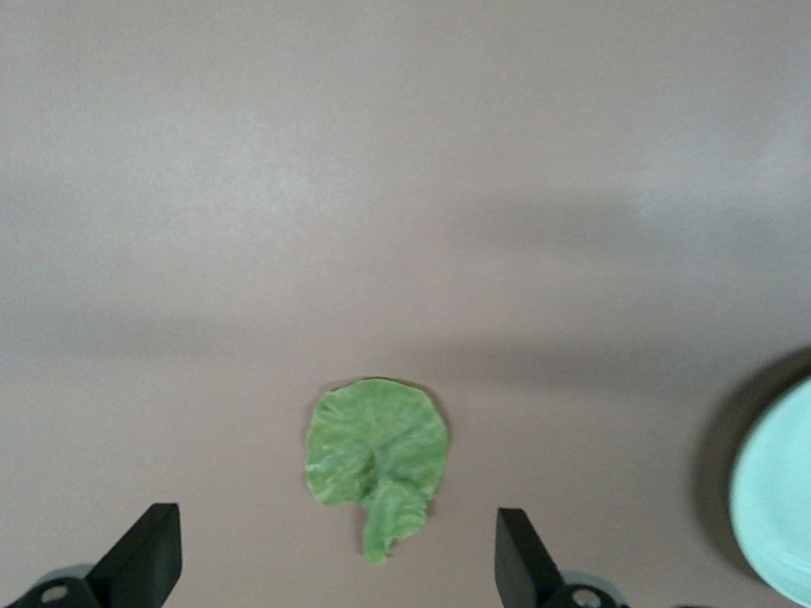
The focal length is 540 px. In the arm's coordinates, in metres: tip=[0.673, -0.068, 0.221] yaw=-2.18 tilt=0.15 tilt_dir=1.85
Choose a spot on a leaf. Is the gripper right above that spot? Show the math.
Leaf: at (376, 435)
Where the gripper would land: (388, 355)
Gap right in the image ≈ -0.009 m
Gap up in the image ≈ -0.060 m
Image right, in the arm's axes = (cos(yaw), sin(yaw)) = (cos(-2.18), sin(-2.18)) = (-0.572, -0.820)
Image up, in the arm's axes = (-sin(yaw), cos(yaw)) = (0.820, -0.572)
Move = gap right · image right + gap up · image up = -0.009 · (-0.572, -0.820) + (-0.060) · (0.820, -0.572) = (-0.044, 0.042) m
New position = tip + move = (0.673, -0.068) + (-0.044, 0.042) = (0.629, -0.026) m
Length of the move = √((-0.044)² + 0.042²) = 0.061 m
Lined up (within 0.02 m)? 0.061 ≥ 0.02, so no
